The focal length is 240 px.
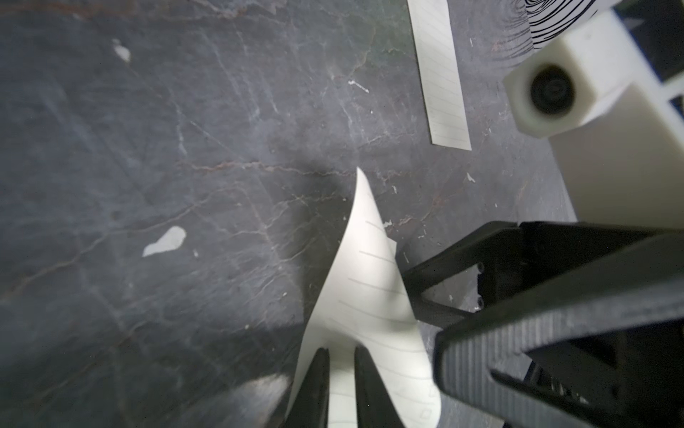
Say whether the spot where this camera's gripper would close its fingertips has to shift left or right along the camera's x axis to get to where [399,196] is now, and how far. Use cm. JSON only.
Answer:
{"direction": "right", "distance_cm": 3.6}

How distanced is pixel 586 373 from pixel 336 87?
6.40 inches

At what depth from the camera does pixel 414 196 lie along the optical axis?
155mm

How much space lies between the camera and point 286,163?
10.0 centimetres

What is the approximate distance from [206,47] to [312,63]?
4.8 cm

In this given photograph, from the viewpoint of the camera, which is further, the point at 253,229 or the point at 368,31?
the point at 368,31

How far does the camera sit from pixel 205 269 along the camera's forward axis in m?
0.08

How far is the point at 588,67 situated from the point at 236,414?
0.539 ft

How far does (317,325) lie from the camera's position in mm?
99

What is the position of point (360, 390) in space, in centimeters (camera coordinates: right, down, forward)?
(0.6, 4.7, 7.0)

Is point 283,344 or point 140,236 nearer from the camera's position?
point 140,236

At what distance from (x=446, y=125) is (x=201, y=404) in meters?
0.22

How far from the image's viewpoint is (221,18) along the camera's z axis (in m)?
0.09

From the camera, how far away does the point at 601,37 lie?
80mm

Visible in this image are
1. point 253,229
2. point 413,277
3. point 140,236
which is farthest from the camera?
point 413,277

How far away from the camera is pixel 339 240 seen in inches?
4.44

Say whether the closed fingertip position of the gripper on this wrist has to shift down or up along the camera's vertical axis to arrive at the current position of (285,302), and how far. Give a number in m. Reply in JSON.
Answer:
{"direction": "up", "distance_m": 0.019}

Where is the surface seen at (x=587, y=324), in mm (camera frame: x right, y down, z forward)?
(66, 27, 63)

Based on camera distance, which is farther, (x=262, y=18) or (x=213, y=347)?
(x=262, y=18)

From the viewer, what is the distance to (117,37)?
0.232ft

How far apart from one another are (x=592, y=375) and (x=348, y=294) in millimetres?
103

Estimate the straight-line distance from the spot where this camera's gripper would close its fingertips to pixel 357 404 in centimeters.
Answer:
2.2

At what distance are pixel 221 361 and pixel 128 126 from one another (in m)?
0.07

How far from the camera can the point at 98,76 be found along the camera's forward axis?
0.07 meters

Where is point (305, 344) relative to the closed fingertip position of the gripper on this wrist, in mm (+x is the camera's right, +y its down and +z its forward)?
(-14, -3, 0)

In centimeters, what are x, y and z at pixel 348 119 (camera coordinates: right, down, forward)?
(0.4, -4.8, 12.6)

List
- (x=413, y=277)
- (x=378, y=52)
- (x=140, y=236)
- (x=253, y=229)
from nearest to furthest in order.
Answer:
1. (x=140, y=236)
2. (x=253, y=229)
3. (x=413, y=277)
4. (x=378, y=52)
